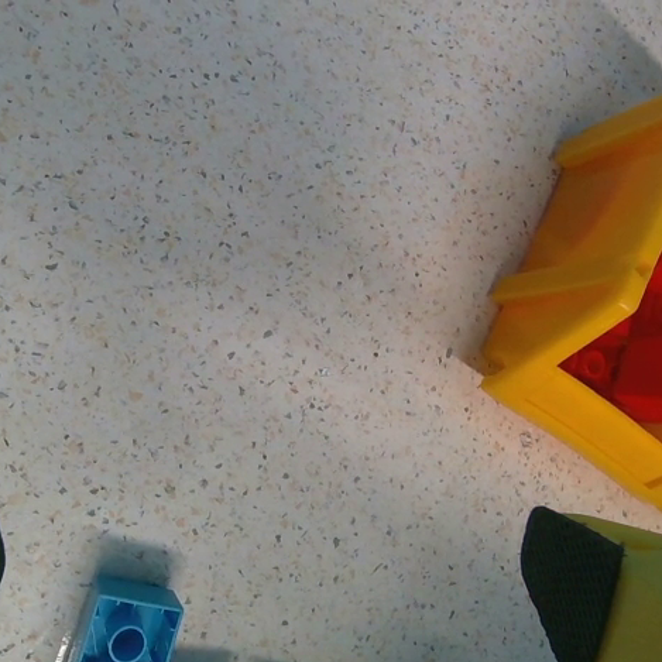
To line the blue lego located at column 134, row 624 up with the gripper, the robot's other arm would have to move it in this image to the right.
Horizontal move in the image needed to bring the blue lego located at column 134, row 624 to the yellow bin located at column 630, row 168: right.
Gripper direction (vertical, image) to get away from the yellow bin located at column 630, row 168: down.
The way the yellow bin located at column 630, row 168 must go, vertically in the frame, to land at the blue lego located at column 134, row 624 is down.
